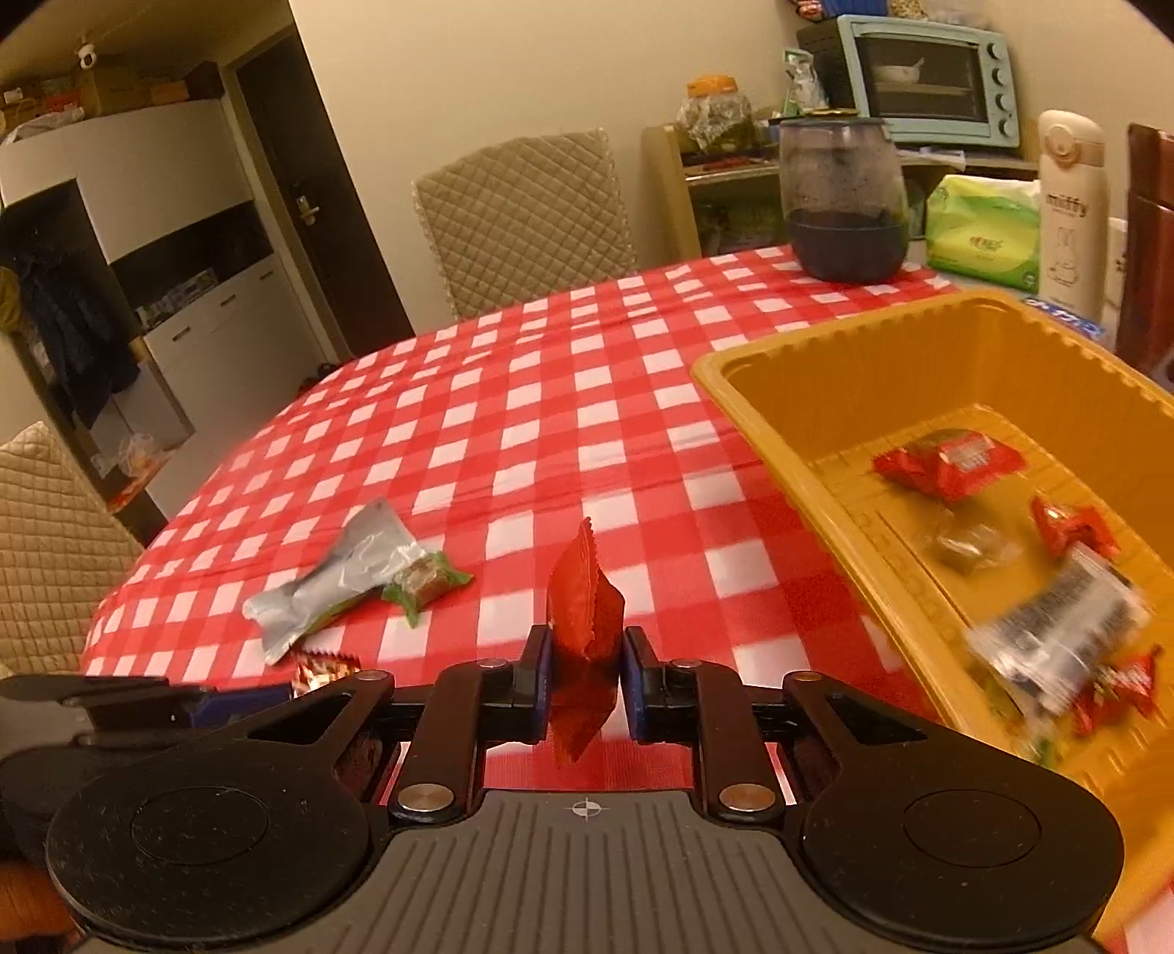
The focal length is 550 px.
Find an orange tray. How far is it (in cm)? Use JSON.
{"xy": [771, 434], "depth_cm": 19.6}
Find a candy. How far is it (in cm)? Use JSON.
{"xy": [426, 584], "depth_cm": 26.5}
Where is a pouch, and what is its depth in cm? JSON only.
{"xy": [338, 580], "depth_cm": 27.4}
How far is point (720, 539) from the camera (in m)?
0.25
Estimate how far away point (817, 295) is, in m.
0.43
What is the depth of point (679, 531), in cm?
26.2
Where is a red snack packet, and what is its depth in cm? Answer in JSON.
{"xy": [584, 617], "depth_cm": 12.0}
